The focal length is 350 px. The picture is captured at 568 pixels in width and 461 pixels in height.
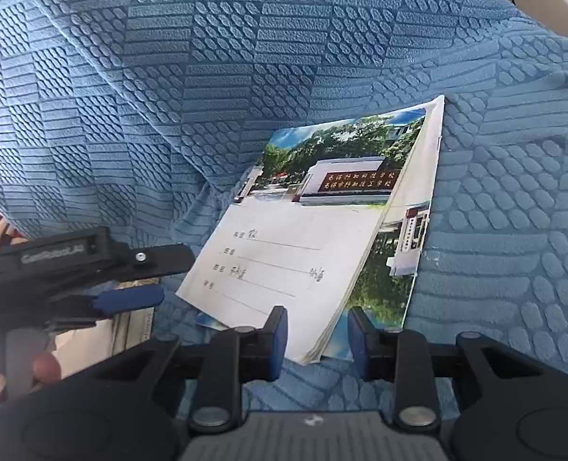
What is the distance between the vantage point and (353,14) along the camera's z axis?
0.26 meters

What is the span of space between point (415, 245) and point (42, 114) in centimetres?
42.7

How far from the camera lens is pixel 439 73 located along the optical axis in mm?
241

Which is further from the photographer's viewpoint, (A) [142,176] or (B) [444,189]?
(A) [142,176]

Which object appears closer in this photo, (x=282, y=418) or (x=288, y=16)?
(x=282, y=418)

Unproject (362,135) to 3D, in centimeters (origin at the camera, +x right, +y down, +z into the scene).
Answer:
(5.9, -7.3, 25.6)

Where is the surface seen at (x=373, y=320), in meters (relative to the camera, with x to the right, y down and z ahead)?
(0.043, 0.044, 0.164)

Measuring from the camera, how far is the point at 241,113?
32.9cm

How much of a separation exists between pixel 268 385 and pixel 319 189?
139mm

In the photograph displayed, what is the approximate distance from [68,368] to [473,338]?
357mm

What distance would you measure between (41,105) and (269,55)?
0.28 meters

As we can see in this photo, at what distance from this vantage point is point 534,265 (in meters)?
0.12

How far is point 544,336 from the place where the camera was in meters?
0.11

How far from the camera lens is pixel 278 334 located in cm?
10.5

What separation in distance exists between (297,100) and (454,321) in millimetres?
258

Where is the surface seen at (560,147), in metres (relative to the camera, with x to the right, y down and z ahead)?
(0.146, -0.045, 0.143)

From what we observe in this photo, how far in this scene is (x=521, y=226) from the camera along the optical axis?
13.9cm

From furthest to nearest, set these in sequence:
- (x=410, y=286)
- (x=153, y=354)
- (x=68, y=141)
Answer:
(x=68, y=141)
(x=410, y=286)
(x=153, y=354)

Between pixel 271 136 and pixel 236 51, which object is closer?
pixel 236 51

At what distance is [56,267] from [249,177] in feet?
0.70

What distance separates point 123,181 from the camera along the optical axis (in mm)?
411

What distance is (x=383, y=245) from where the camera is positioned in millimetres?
187

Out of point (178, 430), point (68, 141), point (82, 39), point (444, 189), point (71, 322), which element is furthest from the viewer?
point (68, 141)
